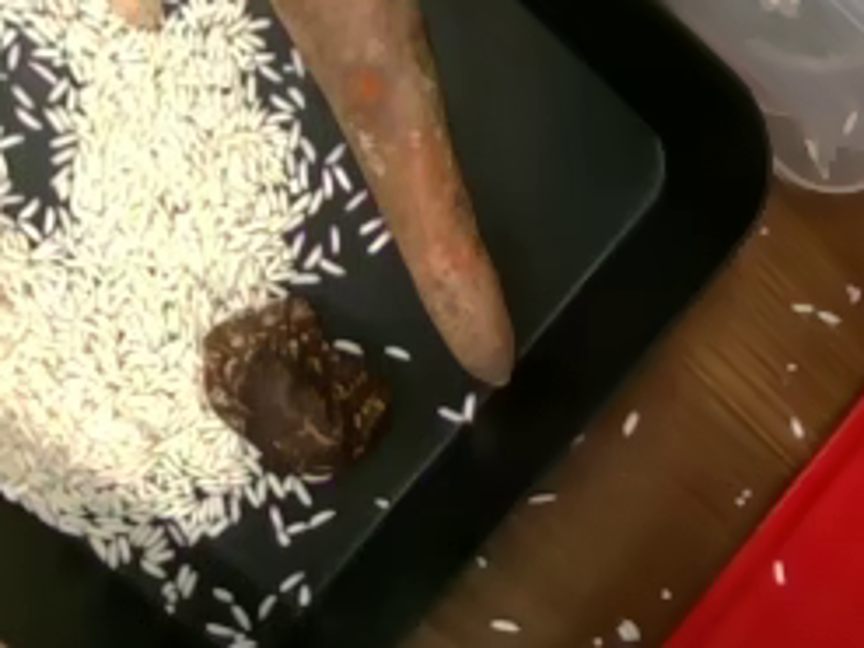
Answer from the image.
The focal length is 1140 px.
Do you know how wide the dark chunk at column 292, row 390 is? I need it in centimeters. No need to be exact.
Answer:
3cm
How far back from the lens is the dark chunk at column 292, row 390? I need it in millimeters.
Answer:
244mm
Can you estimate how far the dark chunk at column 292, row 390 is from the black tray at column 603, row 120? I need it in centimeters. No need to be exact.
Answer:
10cm
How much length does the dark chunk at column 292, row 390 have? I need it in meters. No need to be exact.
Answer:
0.04m
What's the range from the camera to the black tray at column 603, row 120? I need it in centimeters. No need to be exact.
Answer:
28cm
